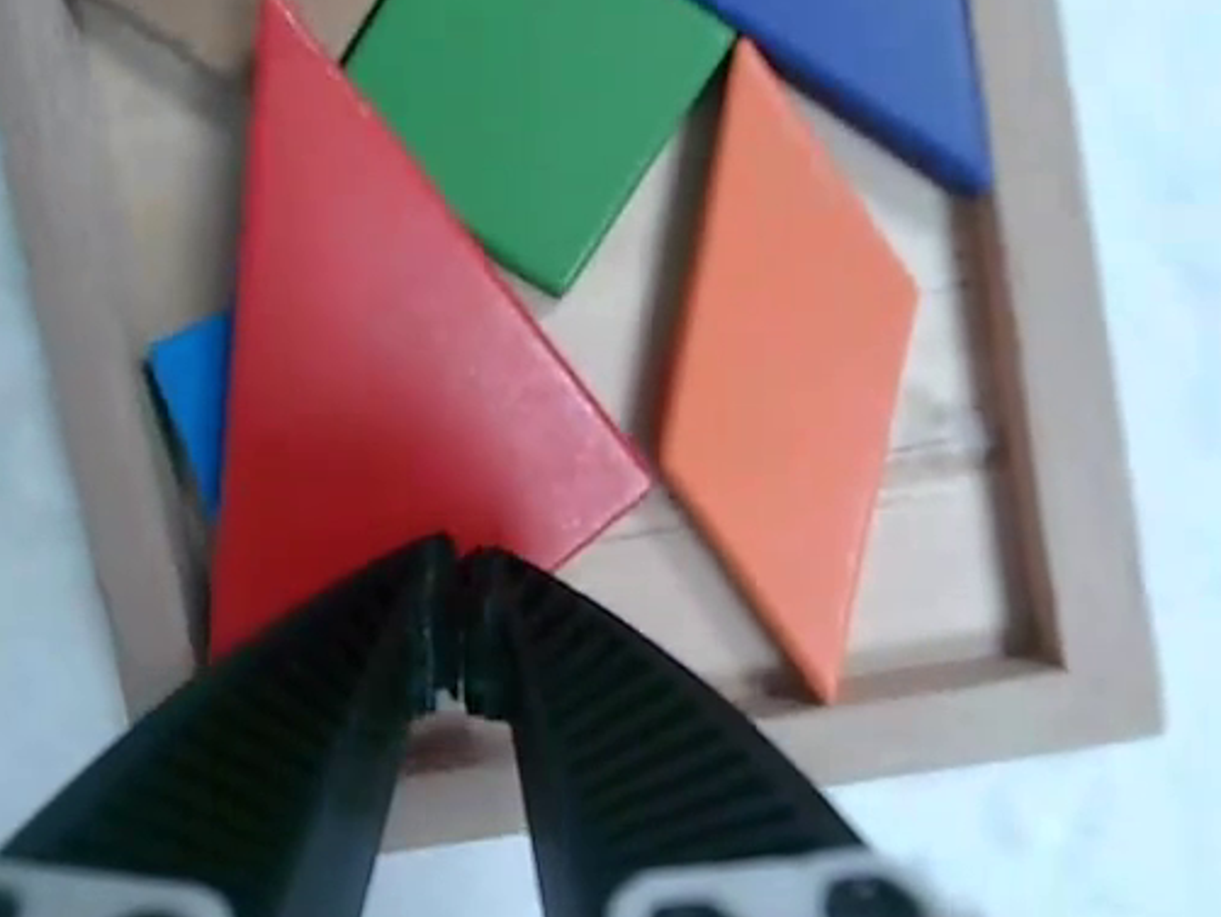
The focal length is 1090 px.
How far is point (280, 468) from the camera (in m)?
0.132
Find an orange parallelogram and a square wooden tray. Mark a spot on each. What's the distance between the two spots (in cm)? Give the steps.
Orange parallelogram: at (789, 363), depth: about 12.9 cm
Square wooden tray: at (10, 156), depth: about 13.6 cm
Gap in the image plane: about 9.8 cm
Depth gap = 13.6 - 12.9 = 0.7 cm
Distance = sqrt(gap in the image plane^2 + depth gap^2) = sqrt(9.8^2 + 0.7^2) = 9.8 cm
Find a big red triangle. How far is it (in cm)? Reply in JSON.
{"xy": [375, 387], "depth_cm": 13.0}
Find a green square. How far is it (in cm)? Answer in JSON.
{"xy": [533, 59], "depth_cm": 12.7}
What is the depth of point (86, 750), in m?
0.149
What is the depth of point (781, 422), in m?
0.130
